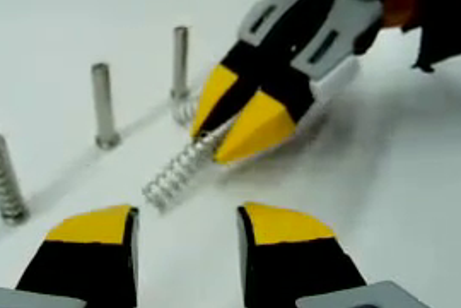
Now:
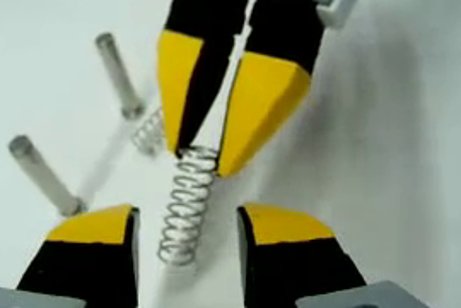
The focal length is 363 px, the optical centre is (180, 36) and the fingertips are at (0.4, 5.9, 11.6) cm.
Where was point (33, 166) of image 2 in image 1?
[101, 88]
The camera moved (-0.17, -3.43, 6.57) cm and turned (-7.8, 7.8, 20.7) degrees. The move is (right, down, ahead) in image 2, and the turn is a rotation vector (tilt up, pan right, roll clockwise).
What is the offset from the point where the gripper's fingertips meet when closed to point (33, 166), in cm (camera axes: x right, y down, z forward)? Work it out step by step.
Match in image 1: (101, 88)
Lens distortion: too large to triangulate
Estimated depth ≈ 14.4 cm
Right of the camera ≈ -6.5 cm
Down from the camera ≈ 5.8 cm
From the fingertips = (right, down, depth) − fingertips = (-6.5, 5.8, 14.4) − (0.4, 5.9, 11.6) = (-6.9, -0.1, 2.8) cm
Would the fingertips close on that exact spot? no
